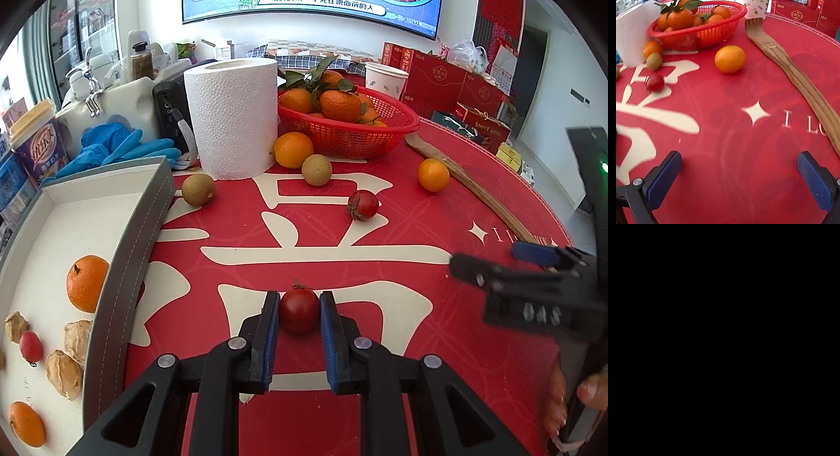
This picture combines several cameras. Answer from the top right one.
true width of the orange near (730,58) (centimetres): 3.6
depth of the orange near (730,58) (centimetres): 14.6
